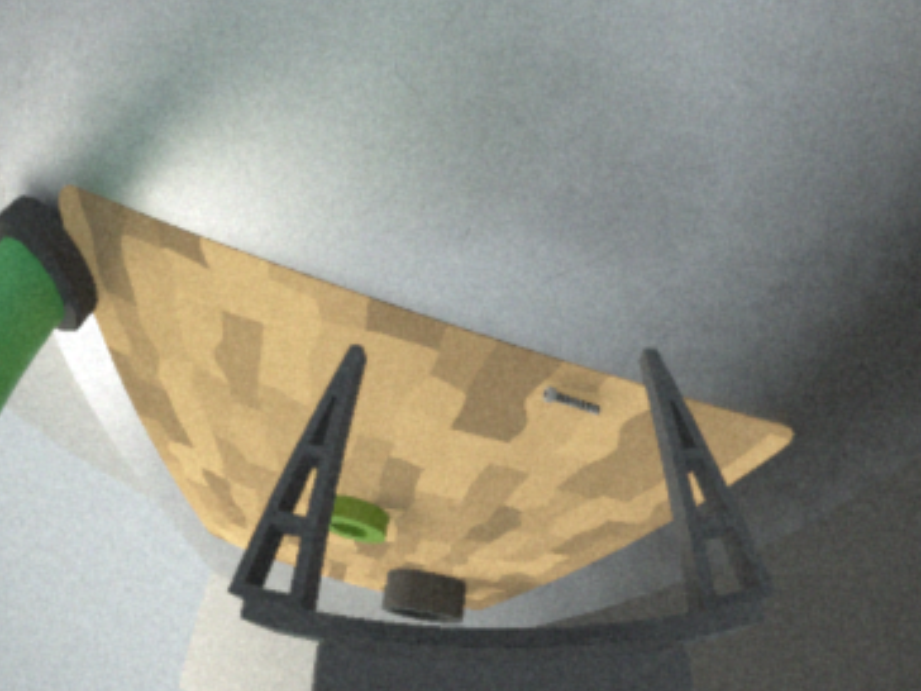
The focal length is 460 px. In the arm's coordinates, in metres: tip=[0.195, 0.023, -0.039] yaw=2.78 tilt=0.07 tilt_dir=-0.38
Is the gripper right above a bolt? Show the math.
Bolt: pixel (568, 398)
Going straight down, the gripper lands at: (511, 284)
Offset right in the image ~ 0.027 m
Offset up in the image ~ -0.060 m
Image right, in the arm's axes = (cos(yaw), sin(yaw)) = (cos(2.78), sin(2.78)) = (-0.935, 0.354)
Image up, in the arm's axes = (-sin(yaw), cos(yaw)) = (-0.354, -0.935)
Move = offset right * image right + offset up * image up = 0.027 * (-0.935, 0.354) + (-0.060) * (-0.354, -0.935) = (-0.004, 0.066) m
New position = tip + move = (0.195, 0.023) + (-0.004, 0.066) = (0.191, 0.089) m
Length of the move = sqrt((-0.004)**2 + 0.066**2) = 0.066 m
Lined up (within 0.02 m)? 0.066 >= 0.02, so no
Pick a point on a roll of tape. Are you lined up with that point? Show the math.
Roll of tape: pixel (363, 517)
Going straight down, the gripper lands at: (511, 284)
Offset right in the image ~ -0.108 m
Offset up in the image ~ -0.223 m
Image right, in the arm's axes = (cos(yaw), sin(yaw)) = (cos(2.78), sin(2.78)) = (-0.935, 0.354)
Image up, in the arm's axes = (-sin(yaw), cos(yaw)) = (-0.354, -0.935)
Move = offset right * image right + offset up * image up = -0.108 * (-0.935, 0.354) + (-0.223) * (-0.354, -0.935) = (0.180, 0.170) m
New position = tip + move = (0.195, 0.023) + (0.180, 0.170) = (0.375, 0.193) m
Length of the move = sqrt(0.180**2 + 0.170**2) = 0.248 m
Lined up (within 0.02 m)? 0.248 >= 0.02, so no
